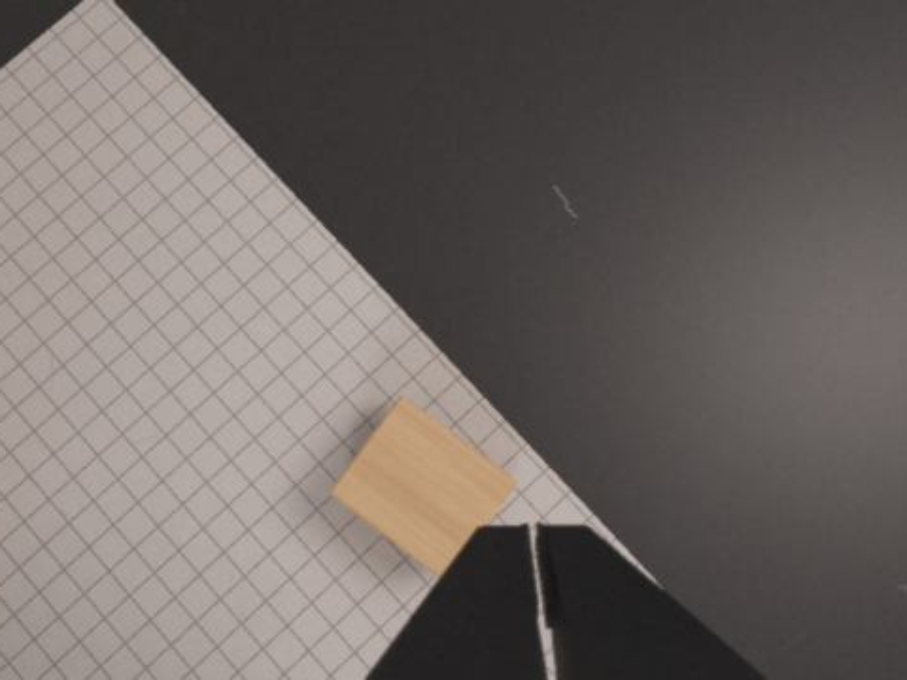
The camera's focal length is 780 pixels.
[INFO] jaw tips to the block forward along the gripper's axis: 3.4 inches
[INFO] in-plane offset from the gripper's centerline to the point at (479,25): left by 0.1 inches; up by 2.1 inches
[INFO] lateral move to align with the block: left by 0.8 inches
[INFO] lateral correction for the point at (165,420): left
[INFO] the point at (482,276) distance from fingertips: 5.8 inches
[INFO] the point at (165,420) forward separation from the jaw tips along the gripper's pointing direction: 4.8 inches
